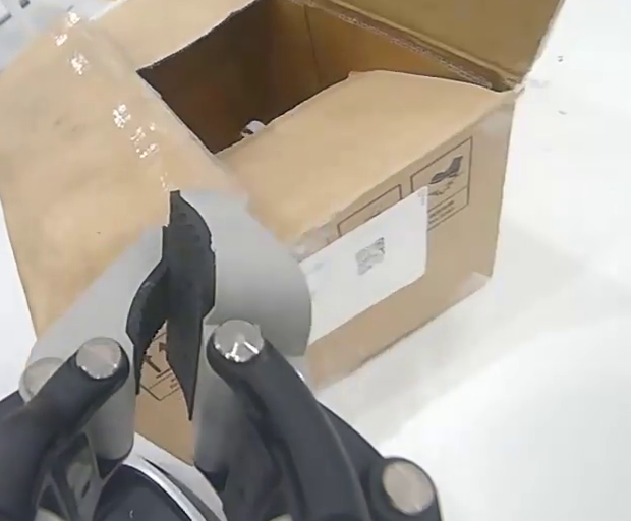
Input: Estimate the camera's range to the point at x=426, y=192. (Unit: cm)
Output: 24.8 centimeters
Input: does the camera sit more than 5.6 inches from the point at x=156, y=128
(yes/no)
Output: Yes
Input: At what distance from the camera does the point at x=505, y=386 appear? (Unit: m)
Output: 0.327 meters
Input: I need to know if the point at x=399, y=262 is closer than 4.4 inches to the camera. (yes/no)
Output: No
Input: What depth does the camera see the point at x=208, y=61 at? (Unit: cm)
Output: 39.2 centimeters
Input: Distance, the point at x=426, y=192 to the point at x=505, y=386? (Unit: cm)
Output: 14.4 centimeters
